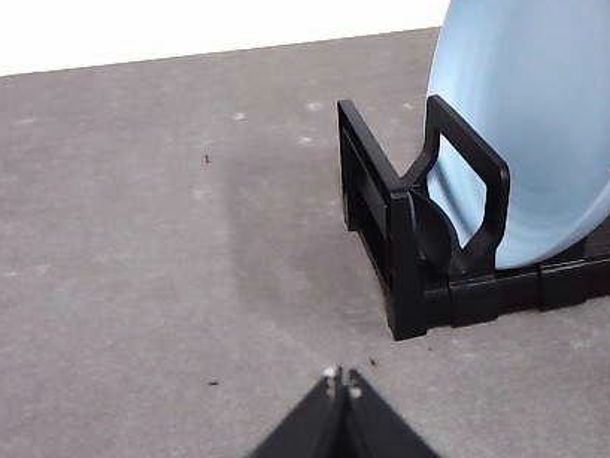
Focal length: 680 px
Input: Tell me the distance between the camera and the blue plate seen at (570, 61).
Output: Approx. 32.7 cm
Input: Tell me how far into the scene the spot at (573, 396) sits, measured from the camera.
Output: Approx. 27.7 cm
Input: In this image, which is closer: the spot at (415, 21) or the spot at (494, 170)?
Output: The spot at (494, 170)
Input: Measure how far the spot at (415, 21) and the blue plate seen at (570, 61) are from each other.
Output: Approx. 48.0 cm
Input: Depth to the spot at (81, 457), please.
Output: Approx. 27.6 cm
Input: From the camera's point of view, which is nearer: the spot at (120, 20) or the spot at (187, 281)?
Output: The spot at (187, 281)
